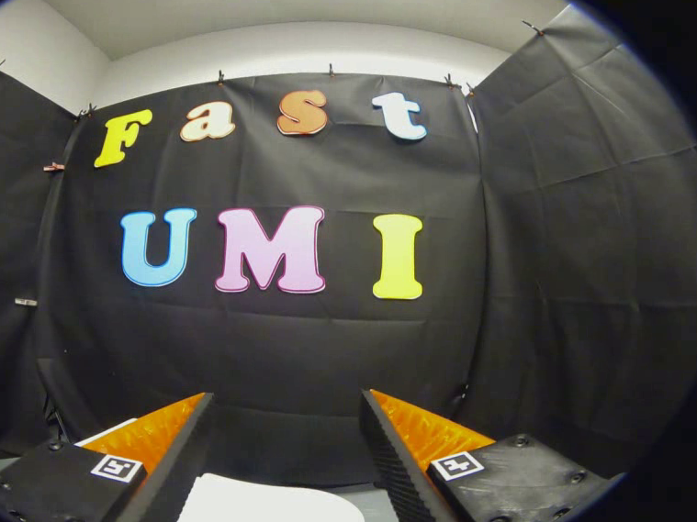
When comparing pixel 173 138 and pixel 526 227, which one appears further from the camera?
pixel 173 138

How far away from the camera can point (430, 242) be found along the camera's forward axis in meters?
0.94

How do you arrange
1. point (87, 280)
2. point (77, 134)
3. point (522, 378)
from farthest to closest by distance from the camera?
point (77, 134) → point (87, 280) → point (522, 378)

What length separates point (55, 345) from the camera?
763 millimetres

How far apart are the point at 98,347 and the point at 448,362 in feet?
4.12

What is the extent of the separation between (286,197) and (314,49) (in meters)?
1.06

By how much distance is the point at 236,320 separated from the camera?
848 mm

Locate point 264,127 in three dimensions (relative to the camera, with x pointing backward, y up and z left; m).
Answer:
(-1.012, 0.588, 0.298)

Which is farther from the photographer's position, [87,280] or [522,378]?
[87,280]

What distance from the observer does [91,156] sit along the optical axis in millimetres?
950

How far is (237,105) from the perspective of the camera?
3.405ft

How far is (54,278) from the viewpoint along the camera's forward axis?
814 millimetres

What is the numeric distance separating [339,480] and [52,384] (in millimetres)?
1280

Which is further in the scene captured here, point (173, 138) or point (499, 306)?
point (173, 138)

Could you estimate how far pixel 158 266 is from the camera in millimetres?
864

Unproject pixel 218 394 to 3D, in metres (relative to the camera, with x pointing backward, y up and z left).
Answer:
(-0.802, -0.489, 0.397)

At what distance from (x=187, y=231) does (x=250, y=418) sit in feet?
2.44

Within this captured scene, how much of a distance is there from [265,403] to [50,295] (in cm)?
106.3

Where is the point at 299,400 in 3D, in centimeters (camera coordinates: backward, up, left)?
(-82.1, -49.0, 13.3)

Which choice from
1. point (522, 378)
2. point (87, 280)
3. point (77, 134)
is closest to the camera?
point (522, 378)

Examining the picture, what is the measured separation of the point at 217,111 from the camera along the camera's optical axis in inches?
40.53

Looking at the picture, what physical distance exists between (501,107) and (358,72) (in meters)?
0.67

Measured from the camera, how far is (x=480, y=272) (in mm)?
944
